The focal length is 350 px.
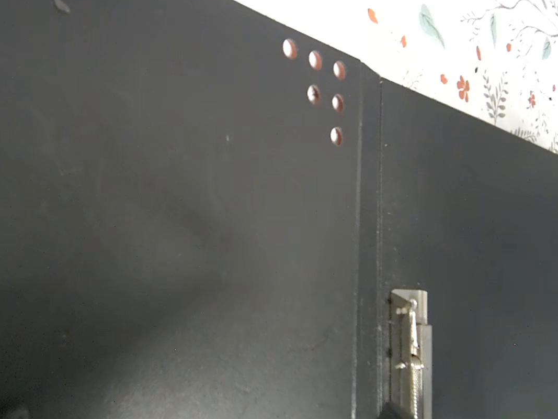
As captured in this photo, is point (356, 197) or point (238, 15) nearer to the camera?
point (238, 15)

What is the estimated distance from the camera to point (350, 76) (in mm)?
197

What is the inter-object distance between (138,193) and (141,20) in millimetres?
60

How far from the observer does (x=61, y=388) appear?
9.4 centimetres

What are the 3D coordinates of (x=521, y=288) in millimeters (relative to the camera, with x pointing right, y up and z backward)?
(168, -54, -295)

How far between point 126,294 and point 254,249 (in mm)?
55

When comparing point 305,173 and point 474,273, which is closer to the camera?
point 305,173

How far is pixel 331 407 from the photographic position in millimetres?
165

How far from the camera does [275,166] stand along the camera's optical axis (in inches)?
6.13

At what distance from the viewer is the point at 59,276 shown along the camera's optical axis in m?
0.096

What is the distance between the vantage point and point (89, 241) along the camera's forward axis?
0.103 meters

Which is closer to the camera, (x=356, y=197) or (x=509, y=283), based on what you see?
(x=356, y=197)

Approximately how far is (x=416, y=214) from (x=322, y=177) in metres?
0.074

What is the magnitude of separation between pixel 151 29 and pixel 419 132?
16.8 centimetres

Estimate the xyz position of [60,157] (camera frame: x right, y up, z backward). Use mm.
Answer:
(-69, 15, -100)

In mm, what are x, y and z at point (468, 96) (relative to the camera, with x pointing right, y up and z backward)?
(126, 73, -282)

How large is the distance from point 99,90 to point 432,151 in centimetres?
19.8

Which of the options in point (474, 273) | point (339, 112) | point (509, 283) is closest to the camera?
point (339, 112)

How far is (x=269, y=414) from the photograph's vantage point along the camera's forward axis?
14.2 centimetres

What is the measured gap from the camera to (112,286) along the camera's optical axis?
107 mm

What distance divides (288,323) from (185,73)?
0.104 meters

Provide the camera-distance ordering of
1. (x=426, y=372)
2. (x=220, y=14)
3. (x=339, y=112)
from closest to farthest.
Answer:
(x=220, y=14) → (x=339, y=112) → (x=426, y=372)

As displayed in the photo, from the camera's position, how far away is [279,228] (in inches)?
6.05
